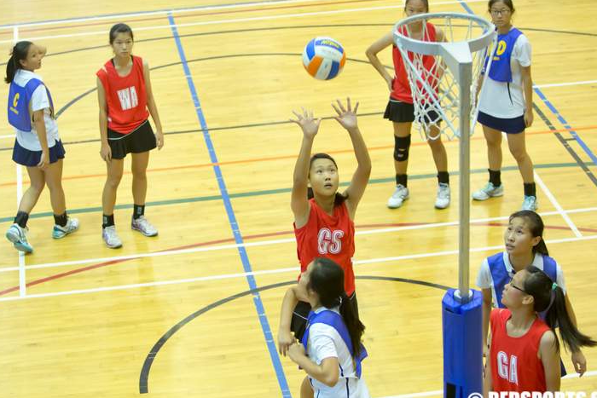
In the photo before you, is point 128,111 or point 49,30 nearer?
point 128,111

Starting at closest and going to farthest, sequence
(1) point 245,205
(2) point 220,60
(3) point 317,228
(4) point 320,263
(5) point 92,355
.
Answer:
(4) point 320,263
(3) point 317,228
(5) point 92,355
(1) point 245,205
(2) point 220,60

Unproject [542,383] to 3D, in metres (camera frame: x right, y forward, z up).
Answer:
(1.20, 9.07, -0.90)

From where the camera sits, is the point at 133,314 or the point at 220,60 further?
the point at 220,60

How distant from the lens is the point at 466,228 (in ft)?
26.8

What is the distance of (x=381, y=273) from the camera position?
49.2 ft

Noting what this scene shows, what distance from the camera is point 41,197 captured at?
1790 centimetres

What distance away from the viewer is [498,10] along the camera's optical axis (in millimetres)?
15063

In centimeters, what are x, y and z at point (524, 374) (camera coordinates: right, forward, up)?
(110, 906, -86)

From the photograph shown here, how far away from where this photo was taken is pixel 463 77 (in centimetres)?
776

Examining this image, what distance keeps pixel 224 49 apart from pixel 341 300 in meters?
15.4

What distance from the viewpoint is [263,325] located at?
13798 mm

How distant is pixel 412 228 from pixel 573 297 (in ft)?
8.49

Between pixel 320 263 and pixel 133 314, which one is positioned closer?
pixel 320 263

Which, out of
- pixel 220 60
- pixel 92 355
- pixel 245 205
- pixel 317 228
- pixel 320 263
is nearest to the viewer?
pixel 320 263

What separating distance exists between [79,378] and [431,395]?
2473 mm

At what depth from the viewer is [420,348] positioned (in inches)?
515

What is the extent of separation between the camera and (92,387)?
41.3 feet

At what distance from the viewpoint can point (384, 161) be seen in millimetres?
18532

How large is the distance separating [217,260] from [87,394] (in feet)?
10.8

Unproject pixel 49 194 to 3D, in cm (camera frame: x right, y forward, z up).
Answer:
(-244, 1812, 4)

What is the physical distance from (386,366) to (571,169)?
18.2ft

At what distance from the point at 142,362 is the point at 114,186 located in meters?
3.25
